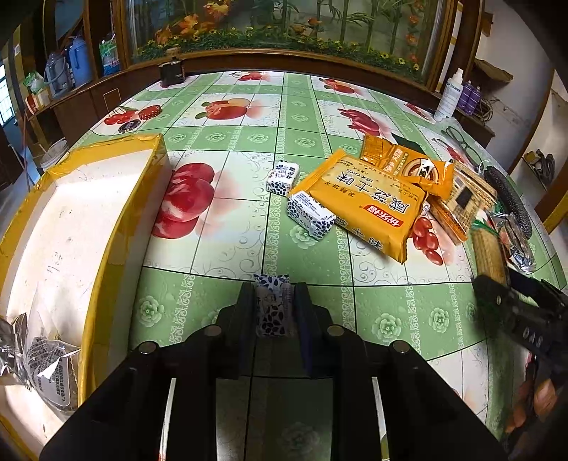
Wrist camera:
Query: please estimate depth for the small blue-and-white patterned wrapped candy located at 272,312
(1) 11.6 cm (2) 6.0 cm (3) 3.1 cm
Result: 1
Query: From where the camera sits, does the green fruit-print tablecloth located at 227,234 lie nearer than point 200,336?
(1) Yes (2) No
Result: 2
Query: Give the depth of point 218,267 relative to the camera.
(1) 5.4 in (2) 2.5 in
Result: 1
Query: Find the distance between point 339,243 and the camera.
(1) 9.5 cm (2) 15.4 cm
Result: 2
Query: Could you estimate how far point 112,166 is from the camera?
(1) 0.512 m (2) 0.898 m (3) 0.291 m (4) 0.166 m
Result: 4
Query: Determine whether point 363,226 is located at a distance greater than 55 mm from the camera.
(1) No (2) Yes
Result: 2
